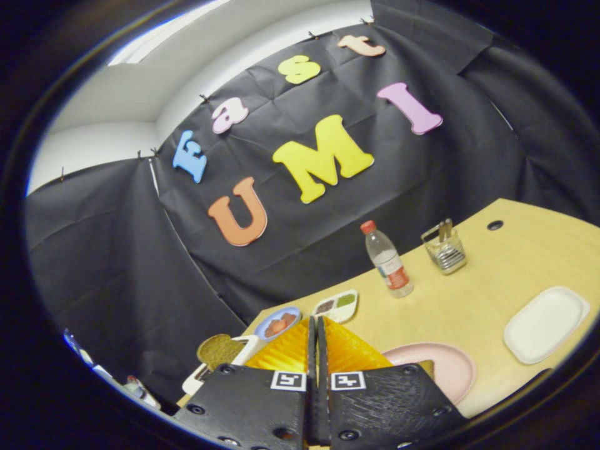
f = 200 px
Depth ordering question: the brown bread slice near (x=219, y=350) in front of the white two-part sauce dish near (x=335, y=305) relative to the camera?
Yes.
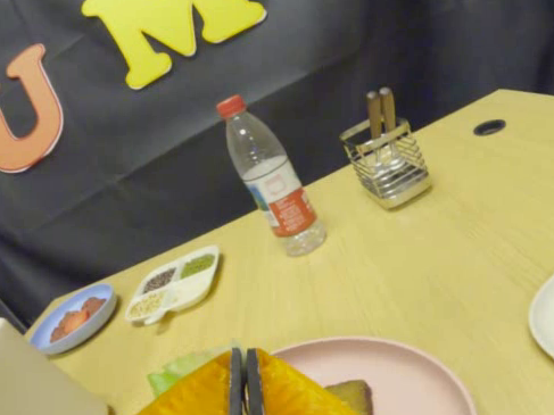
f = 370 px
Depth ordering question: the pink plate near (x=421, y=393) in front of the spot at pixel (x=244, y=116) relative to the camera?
Yes.
